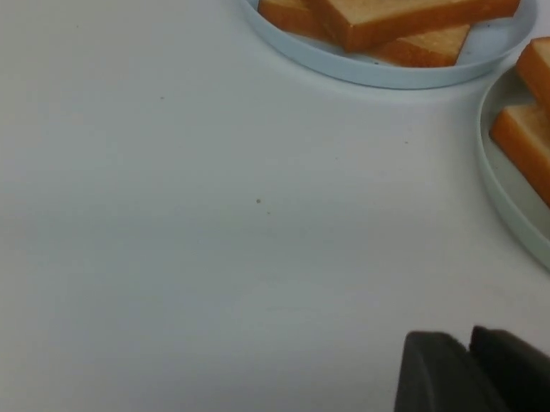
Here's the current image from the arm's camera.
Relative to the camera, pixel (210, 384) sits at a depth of 0.227 meters.
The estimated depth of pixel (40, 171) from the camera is 0.285 meters.
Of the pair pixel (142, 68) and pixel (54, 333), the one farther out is pixel (142, 68).
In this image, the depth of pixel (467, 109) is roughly 0.352 meters.
